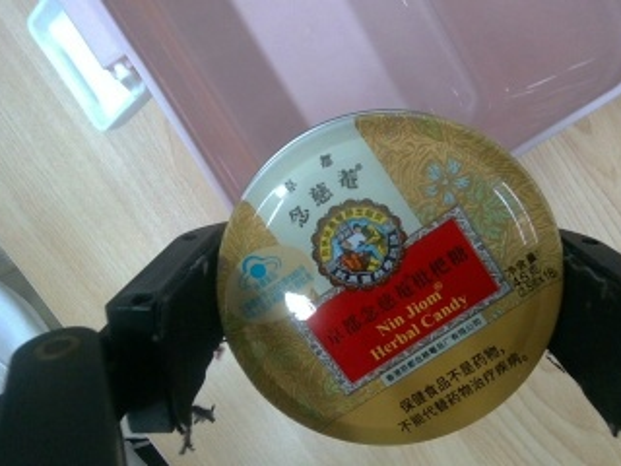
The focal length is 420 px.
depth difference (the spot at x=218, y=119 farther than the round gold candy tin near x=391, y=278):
17.7 cm.
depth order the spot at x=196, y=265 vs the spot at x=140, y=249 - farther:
The spot at x=140, y=249.
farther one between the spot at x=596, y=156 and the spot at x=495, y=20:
The spot at x=596, y=156.
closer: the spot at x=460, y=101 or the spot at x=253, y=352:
The spot at x=253, y=352.
